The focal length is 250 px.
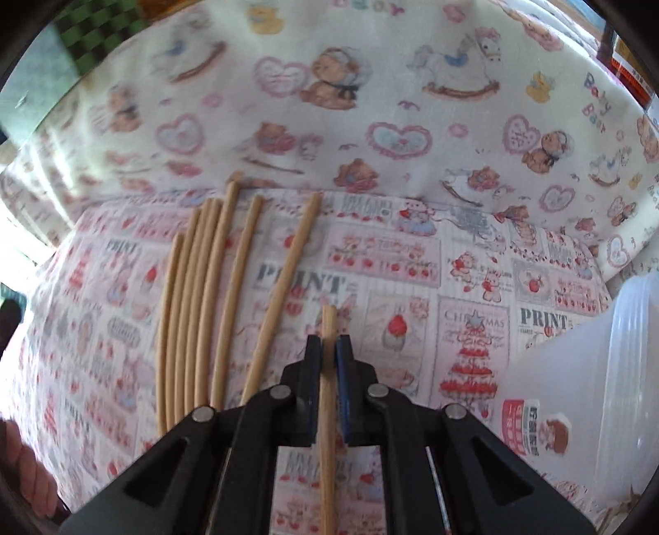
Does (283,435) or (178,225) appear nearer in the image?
(283,435)

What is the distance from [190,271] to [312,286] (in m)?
0.081

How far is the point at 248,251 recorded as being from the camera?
157 millimetres

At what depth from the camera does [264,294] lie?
0.145m

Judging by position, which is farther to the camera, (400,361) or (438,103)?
(400,361)

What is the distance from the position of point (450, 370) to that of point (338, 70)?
16.2 centimetres

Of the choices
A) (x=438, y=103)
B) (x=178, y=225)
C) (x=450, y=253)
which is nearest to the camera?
(x=438, y=103)

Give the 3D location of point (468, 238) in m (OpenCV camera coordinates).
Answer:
(0.098, -0.027, 0.153)

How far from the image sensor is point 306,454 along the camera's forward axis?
10.8 cm

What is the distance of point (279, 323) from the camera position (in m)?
0.138

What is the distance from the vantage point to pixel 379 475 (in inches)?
3.94

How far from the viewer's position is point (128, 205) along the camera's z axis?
0.190m

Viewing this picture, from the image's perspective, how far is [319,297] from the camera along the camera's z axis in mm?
143

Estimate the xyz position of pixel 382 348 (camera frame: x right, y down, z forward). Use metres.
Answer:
(0.030, 0.038, 0.129)

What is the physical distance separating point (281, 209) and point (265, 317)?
3.02 inches

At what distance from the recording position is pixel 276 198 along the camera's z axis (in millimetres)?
172

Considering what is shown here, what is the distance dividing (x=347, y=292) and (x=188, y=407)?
0.116 m
